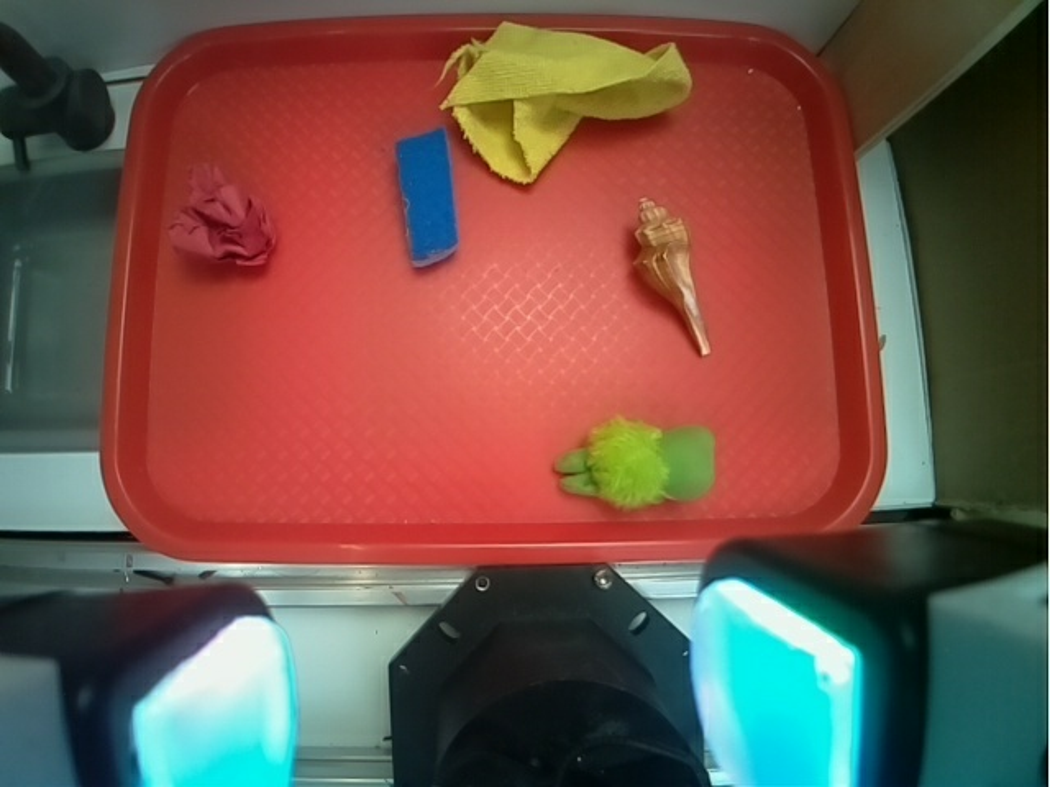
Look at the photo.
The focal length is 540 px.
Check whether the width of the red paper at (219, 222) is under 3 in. yes
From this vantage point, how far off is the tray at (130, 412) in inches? Depth: 10.7 in.
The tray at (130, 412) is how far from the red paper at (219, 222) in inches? They're about 4.3 in apart.
